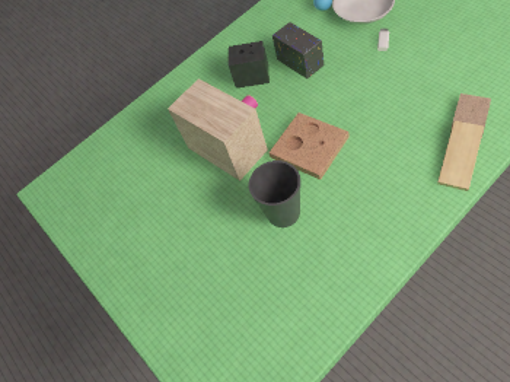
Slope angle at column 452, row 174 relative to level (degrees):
8
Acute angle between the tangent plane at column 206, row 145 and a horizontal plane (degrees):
90
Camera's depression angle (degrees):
57
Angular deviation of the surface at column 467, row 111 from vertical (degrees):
90
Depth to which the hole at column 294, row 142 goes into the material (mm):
11
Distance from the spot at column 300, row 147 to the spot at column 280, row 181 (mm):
87
